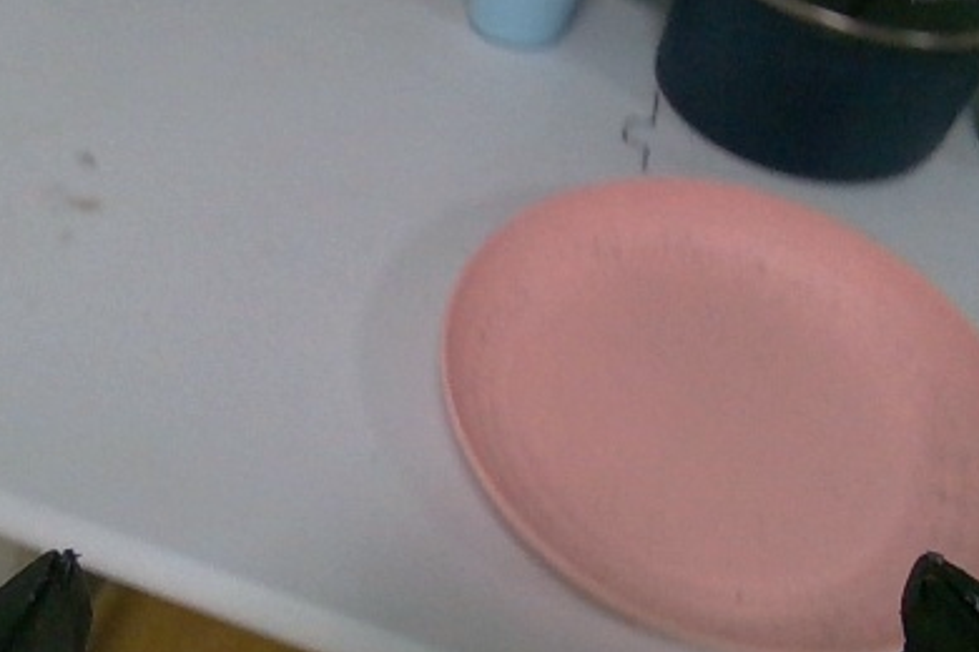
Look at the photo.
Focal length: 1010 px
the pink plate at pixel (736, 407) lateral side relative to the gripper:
Right
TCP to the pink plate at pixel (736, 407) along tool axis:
26 cm
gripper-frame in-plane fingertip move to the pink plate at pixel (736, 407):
Right by 14 cm, then down by 15 cm
